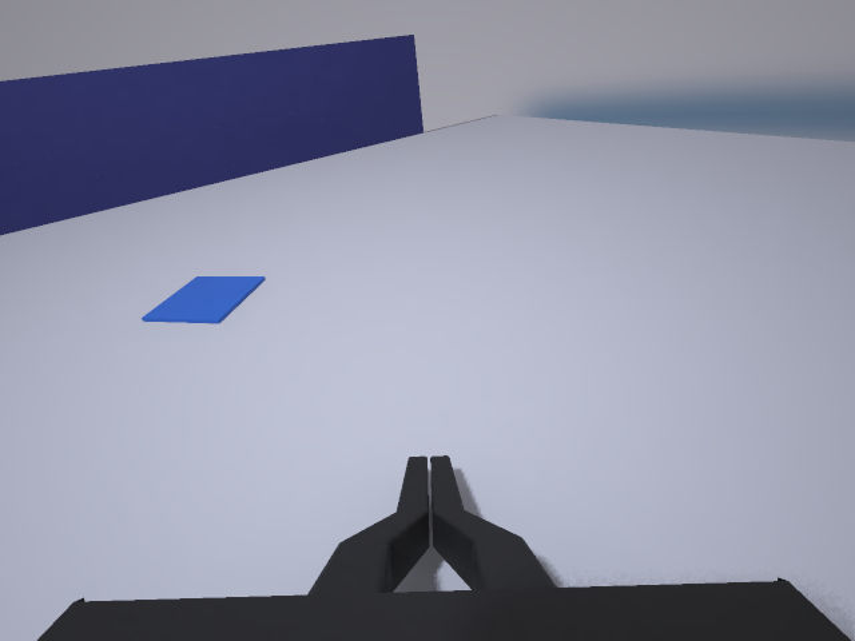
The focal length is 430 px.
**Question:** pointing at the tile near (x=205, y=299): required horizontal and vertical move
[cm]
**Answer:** left: 12.1, up: 3.1

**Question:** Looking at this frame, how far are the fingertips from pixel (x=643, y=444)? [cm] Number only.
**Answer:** 6.6

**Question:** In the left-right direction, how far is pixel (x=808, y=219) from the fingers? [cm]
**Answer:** right: 22.1

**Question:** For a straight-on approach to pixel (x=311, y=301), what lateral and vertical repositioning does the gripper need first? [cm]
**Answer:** left: 6.0, up: 3.2

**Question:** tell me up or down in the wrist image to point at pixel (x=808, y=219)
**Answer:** up

